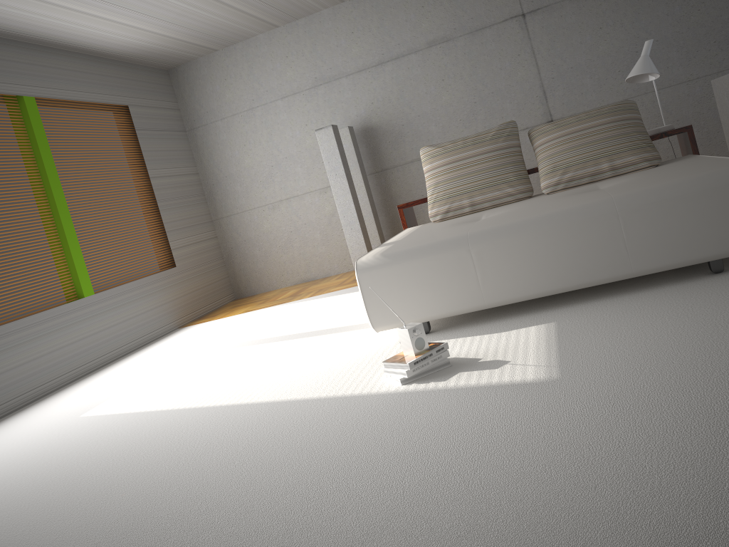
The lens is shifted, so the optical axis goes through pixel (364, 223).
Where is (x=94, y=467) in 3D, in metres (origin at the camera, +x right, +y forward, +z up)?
(-1.26, 2.92, -1.14)

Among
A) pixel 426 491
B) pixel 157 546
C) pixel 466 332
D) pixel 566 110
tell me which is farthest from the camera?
pixel 566 110

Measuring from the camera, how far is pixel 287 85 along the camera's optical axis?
781 cm

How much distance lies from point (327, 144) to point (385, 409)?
4.49 metres

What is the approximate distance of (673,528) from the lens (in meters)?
1.36

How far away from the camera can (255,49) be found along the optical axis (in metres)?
7.87

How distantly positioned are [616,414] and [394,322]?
1.75 m

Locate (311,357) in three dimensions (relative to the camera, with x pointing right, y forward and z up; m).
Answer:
(-0.33, 3.87, -0.83)

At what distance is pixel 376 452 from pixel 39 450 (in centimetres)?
232

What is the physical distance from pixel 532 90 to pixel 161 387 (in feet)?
16.4

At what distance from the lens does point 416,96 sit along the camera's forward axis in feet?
24.3

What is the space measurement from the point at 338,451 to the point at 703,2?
633 centimetres

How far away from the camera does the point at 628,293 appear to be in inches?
130

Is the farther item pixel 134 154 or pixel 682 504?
pixel 134 154

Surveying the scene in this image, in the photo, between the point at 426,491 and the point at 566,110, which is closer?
the point at 426,491

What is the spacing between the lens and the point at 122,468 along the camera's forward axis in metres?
2.80

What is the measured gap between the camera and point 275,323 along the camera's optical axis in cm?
553

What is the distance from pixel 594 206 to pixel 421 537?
7.05 ft

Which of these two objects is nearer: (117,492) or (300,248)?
(117,492)

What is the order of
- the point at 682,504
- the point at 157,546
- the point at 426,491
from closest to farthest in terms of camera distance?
the point at 682,504
the point at 426,491
the point at 157,546

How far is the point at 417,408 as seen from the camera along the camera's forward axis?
2506 mm

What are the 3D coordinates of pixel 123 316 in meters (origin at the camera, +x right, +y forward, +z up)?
(-2.40, 6.27, -0.93)

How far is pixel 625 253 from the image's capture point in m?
3.22
